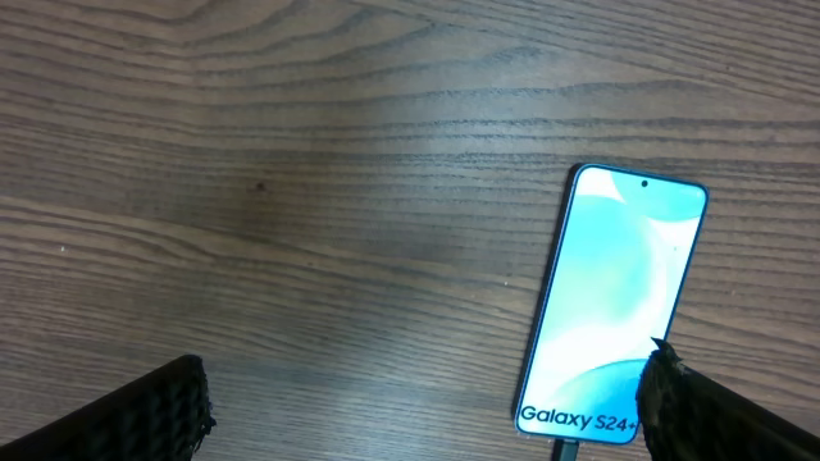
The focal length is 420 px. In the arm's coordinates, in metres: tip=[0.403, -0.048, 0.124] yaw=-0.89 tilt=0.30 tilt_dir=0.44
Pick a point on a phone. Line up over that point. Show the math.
Phone: at (633, 210)
Where the gripper would land: (391, 254)
Offset right in the picture ≈ 0.127 m
Offset up in the picture ≈ 0.025 m
Picture right, in the arm's axes = (cos(yaw), sin(yaw)) = (cos(-0.89), sin(-0.89)) = (0.629, -0.777)
Picture up, in the arm's axes = (-sin(yaw), cos(yaw)) = (0.777, 0.629)
Move = offset right × picture right + offset up × picture up = 0.127 × (0.629, -0.777) + 0.025 × (0.777, 0.629) = (0.099, -0.083) m
Target = tip + move = (0.403, -0.048) + (0.099, -0.083) = (0.502, -0.131) m
Length of the move = √(0.099² + (-0.083)²) = 0.129 m
Lined up already (within 0.02 m)? 0.129 ≥ 0.02, so no
